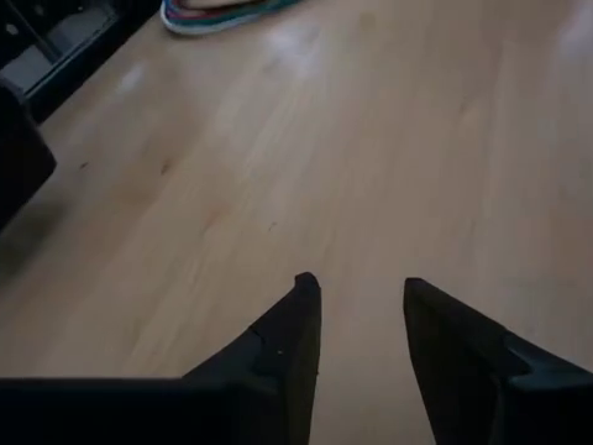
true distance the spot at pixel x=67, y=124 to the spot at pixel x=29, y=79 (mm) = 65
distance from camera to the spot at pixel x=187, y=260 (mm) = 200
sensor-to-spot at pixel x=136, y=245 distance (mm) = 218
the spot at pixel x=424, y=293 depth estimate (mm) = 91
sensor-to-spot at pixel x=67, y=124 distance (mm) = 331
real distance the spot at pixel x=136, y=245 to the spot at pixel x=187, y=260 (mm) = 37
closest between the spot at pixel x=29, y=79 and the spot at pixel x=562, y=225 = spot at pixel x=562, y=225
range to the spot at pixel x=481, y=110 (mm) = 201
